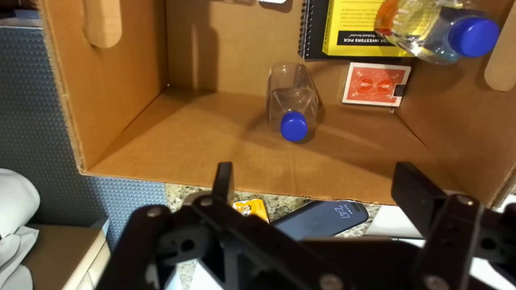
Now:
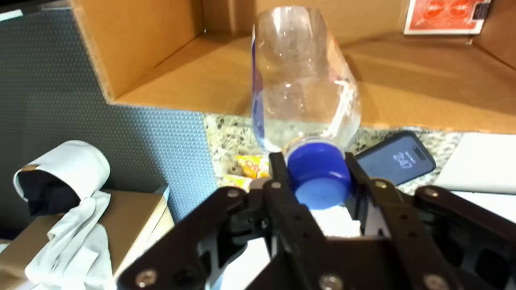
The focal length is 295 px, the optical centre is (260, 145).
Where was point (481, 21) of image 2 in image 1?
[400, 97]
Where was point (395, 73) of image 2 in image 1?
[336, 142]
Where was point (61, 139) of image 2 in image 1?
out of view
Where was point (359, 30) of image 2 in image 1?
hidden
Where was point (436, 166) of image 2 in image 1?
[368, 216]
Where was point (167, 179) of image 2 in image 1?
[107, 211]
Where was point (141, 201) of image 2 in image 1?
[75, 237]
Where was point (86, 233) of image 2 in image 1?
[5, 277]
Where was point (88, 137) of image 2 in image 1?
[15, 166]
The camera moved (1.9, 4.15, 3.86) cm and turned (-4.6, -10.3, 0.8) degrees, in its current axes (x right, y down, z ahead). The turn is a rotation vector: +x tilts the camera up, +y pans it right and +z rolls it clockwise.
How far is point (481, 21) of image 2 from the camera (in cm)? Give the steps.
In image 1: (400, 97)
Lens distortion: small
With the camera's turn undone = (400, 97) rotated by (4.6, 10.3, -0.8) degrees = (474, 63)
Parallax in y = 63 - 21 = 42 px
Pixels from centre = 63 - 145 = -82 px
Depth = (focal length * move down - pixels from centre * move ahead) / parallax = (295 * 4.15 - (-82) * 3.86) / 42 = (1224.25 - (-316.52)) / 42 = 1540.77 / 42 = 36.7 cm
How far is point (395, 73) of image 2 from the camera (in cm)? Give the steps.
In image 1: (336, 142)
Lens distortion: small
With the camera's turn undone = (336, 142) rotated by (4.6, 10.3, -0.8) degrees = (396, 116)
Parallax in y = 116 - 73 = 43 px
Pixels from centre = 116 - 145 = -29 px
Depth = (focal length * move down - pixels from centre * move ahead) / parallax = (295 * 4.15 - (-29) * 3.86) / 43 = (1224.25 - (-111.94)) / 43 = 1336.19 / 43 = 31.1 cm
